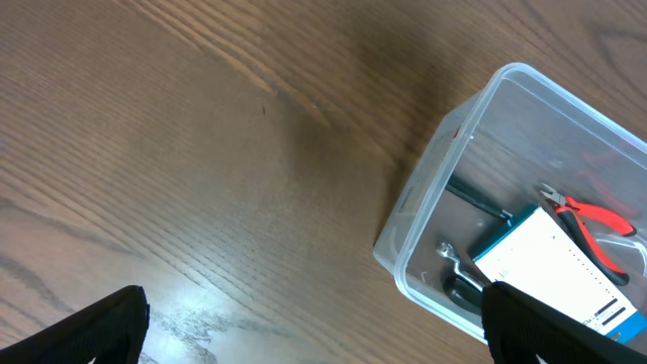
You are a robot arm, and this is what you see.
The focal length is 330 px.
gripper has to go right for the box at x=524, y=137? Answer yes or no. Yes
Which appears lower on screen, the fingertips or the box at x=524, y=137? The fingertips
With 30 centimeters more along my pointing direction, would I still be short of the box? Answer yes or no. No
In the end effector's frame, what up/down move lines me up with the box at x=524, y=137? 3.5 centimeters down
